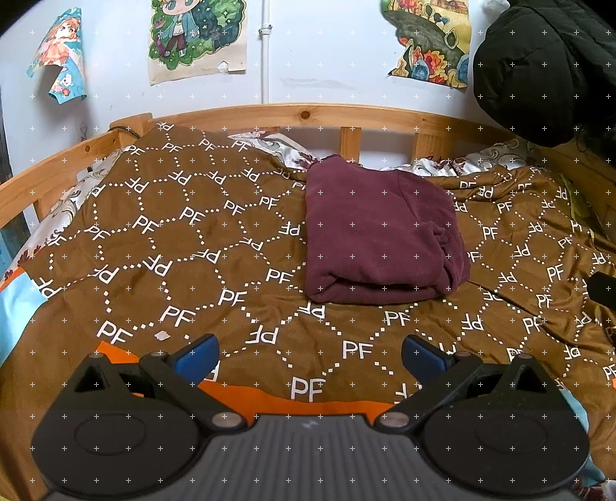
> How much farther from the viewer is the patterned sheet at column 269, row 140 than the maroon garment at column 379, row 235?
Approximately 0.242 metres
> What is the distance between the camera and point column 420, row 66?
Approximately 0.559 metres
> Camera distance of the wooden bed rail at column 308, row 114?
Approximately 0.573 metres
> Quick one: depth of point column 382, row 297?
Approximately 0.327 metres
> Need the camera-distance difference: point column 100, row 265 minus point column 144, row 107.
Approximately -0.310 metres
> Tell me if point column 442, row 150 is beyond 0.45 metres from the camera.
Yes
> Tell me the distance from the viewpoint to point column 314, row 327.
Approximately 0.306 metres
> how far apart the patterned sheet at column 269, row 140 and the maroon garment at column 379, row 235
Approximately 0.385 metres
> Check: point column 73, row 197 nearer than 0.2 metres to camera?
No
